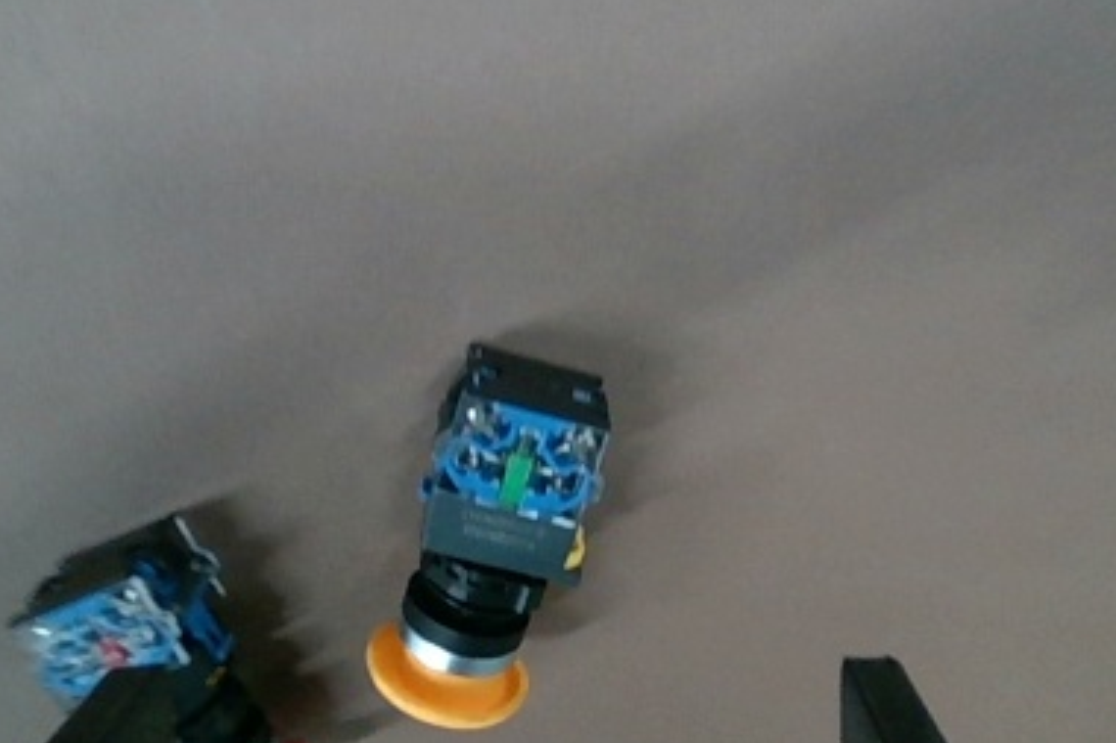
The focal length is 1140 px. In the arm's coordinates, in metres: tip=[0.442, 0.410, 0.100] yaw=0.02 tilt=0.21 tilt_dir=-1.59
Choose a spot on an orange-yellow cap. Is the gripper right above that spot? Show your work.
Orange-yellow cap: at (453, 703)
Going straight down, the gripper lands at: (528, 438)
Error right in the image ≈ -0.018 m
Error up in the image ≈ -0.063 m
Image right, in the arm's axes = (cos(yaw), sin(yaw)) = (cos(0.02), sin(0.02)) = (1.000, 0.020)
Image up, in the arm's axes = (-sin(yaw), cos(yaw)) = (-0.020, 1.000)
Move = error right × image right + error up × image up = -0.018 × (1.000, 0.020) + (-0.063) × (-0.020, 1.000) = (-0.017, -0.063) m
New position = tip + move = (0.442, 0.410) + (-0.017, -0.063) = (0.425, 0.347) m
Distance to move = √((-0.017)² + (-0.063)²) = 0.065 m
Lined up (within 0.02 m)? 0.065 ≥ 0.02, so no
